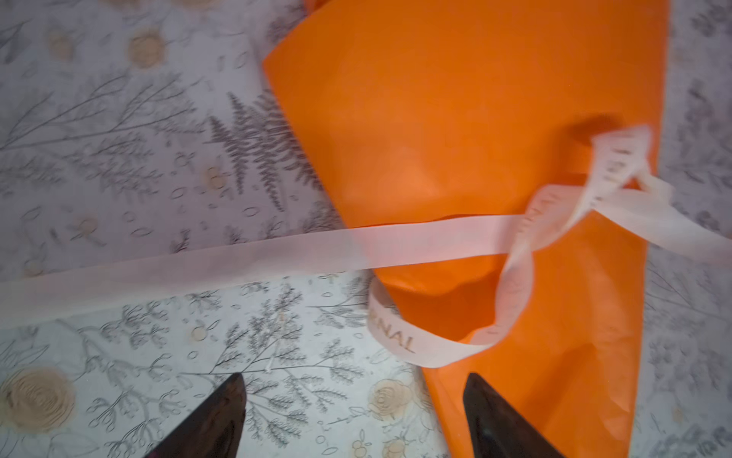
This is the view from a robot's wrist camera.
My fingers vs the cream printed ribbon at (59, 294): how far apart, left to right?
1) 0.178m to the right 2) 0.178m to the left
2
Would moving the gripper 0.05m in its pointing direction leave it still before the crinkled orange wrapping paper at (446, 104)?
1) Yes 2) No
1
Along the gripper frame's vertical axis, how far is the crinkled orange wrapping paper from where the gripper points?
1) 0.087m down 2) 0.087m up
2
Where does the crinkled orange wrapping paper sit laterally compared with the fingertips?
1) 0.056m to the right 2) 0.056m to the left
1
